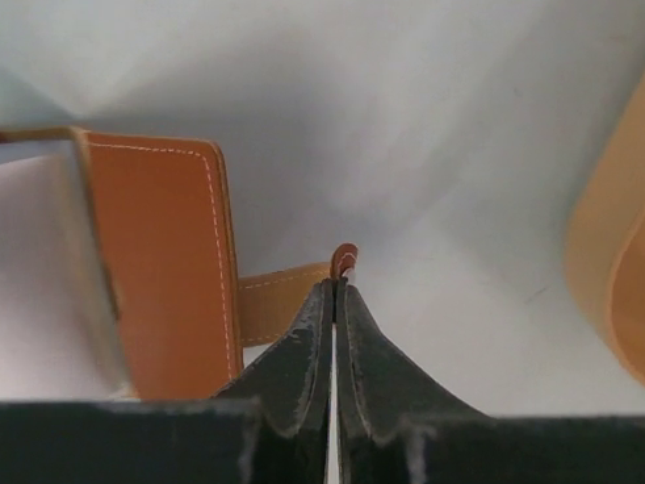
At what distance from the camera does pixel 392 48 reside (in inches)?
6.96

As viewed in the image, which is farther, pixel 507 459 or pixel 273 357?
pixel 273 357

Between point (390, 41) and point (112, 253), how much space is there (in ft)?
0.368

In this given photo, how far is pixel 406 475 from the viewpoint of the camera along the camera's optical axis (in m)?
0.034

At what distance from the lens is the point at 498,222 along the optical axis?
0.194 m

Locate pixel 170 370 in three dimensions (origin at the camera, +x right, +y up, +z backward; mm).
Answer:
(-51, -43, -192)

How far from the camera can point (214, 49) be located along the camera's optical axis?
179mm

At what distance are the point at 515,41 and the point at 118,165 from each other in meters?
0.129

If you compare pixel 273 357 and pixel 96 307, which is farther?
pixel 96 307

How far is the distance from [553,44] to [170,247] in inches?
5.31

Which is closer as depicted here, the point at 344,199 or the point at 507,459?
the point at 507,459

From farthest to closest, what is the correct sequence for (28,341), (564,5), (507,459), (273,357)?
(28,341), (564,5), (273,357), (507,459)

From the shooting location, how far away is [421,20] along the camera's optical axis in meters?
0.174

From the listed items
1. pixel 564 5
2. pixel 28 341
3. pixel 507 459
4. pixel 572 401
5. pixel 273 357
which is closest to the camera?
pixel 507 459

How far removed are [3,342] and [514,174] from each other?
0.178 metres

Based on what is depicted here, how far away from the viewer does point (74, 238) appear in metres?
0.190

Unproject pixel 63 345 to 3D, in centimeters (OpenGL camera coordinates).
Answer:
(-8.8, -3.5, -19.6)

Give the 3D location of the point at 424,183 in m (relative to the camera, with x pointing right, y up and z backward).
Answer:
(0.035, 0.020, -0.191)

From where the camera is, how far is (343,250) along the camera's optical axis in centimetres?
19.8

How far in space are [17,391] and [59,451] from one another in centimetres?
19.0

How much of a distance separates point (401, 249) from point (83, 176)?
0.109 m

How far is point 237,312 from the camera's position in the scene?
0.570 feet

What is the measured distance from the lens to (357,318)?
4.47 inches
